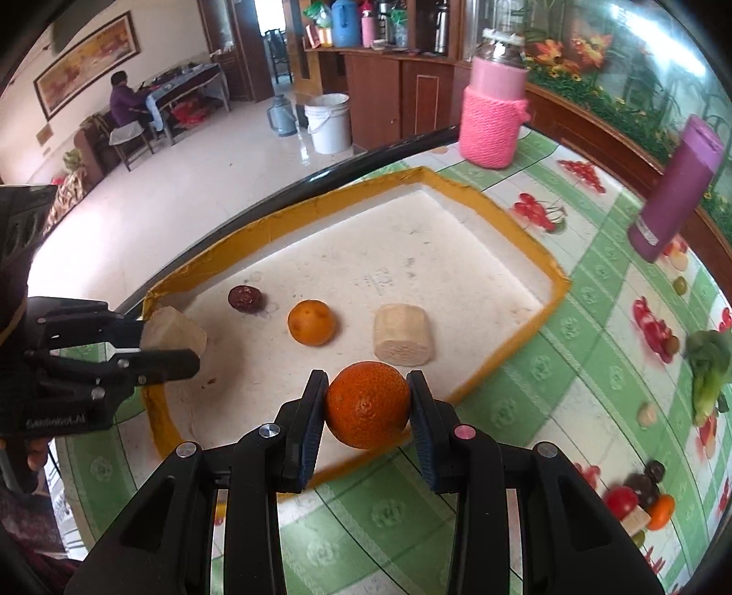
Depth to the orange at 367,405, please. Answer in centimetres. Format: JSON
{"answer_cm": 9.7}
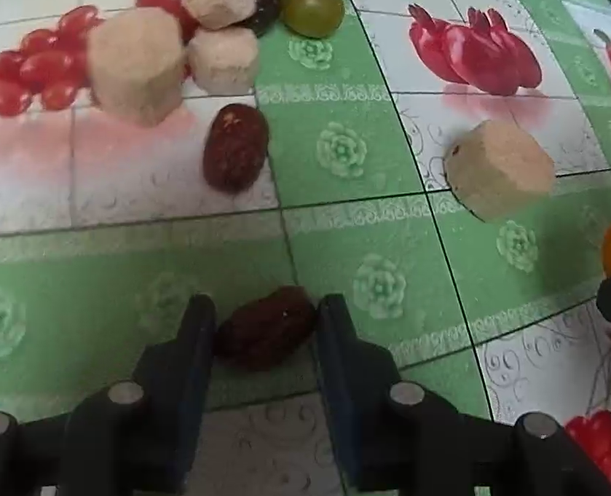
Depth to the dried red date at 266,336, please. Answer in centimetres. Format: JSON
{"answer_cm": 11.6}
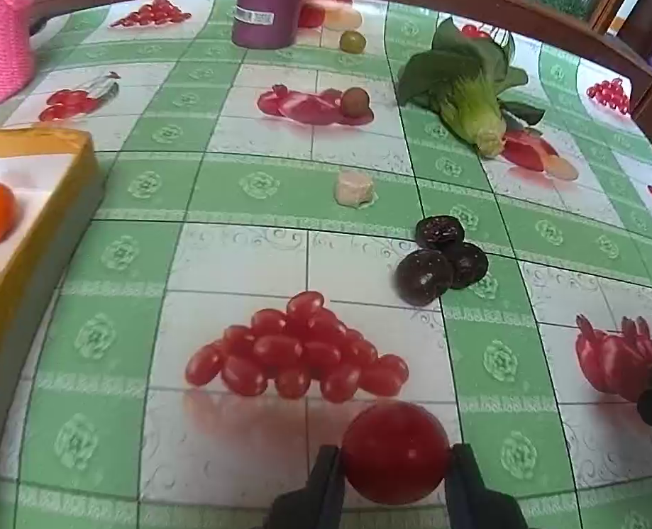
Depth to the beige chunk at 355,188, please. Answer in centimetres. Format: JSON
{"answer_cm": 23.8}
